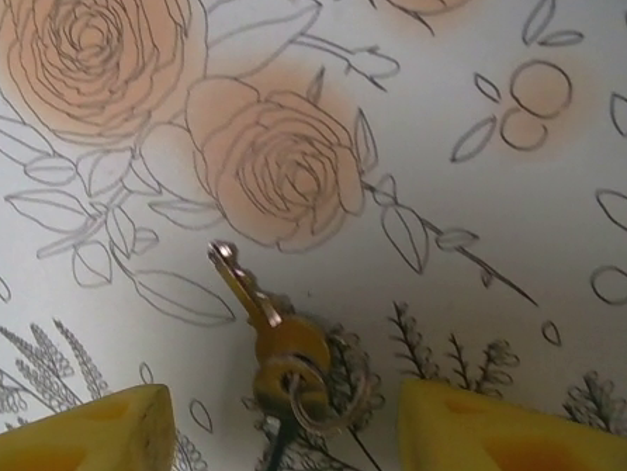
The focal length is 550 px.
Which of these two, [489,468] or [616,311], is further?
[616,311]

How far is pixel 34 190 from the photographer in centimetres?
10.1

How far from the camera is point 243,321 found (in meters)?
0.100

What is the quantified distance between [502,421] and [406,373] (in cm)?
2.2

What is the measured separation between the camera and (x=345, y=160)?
0.090 m

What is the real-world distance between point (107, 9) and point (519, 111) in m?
0.070

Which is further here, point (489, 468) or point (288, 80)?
point (288, 80)

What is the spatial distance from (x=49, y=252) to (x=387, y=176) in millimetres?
66

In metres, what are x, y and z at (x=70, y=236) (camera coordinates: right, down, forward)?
(-0.046, 0.000, 0.102)

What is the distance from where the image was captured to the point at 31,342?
0.359ft

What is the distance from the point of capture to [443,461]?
7.4cm

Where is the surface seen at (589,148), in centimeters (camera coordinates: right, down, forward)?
(4.1, -1.3, 8.4)

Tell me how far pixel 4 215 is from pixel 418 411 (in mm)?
84

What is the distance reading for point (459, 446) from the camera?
0.072 meters

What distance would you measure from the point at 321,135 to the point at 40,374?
7.6cm

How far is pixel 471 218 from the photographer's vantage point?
8.9cm

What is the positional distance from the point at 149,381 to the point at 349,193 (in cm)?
5.4

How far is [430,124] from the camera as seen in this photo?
8.6 cm

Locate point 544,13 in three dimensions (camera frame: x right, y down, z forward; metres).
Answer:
(0.034, -0.033, 0.080)

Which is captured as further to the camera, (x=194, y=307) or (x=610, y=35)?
(x=194, y=307)

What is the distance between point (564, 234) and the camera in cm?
8.7
